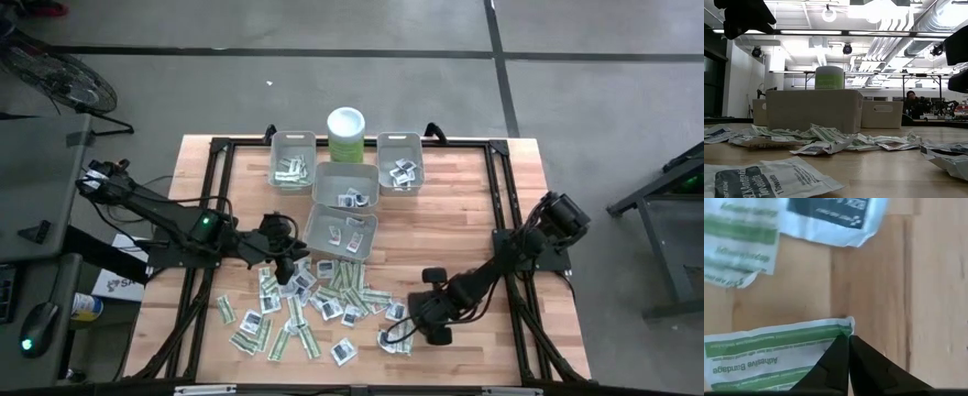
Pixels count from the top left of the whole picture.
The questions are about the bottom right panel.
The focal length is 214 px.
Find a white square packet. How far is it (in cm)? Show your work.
Pixel: (829, 212)
Endpoints: (779, 217), (882, 217)
Span in pixels = 882 − 779 = 103 px
True span ≈ 4.4 cm
Depth = focal length × true span / span in pixels = 214 × 4.4 / 103 = 9.1 cm
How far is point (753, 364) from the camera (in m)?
0.100
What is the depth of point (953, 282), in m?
0.100
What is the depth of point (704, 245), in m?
0.090
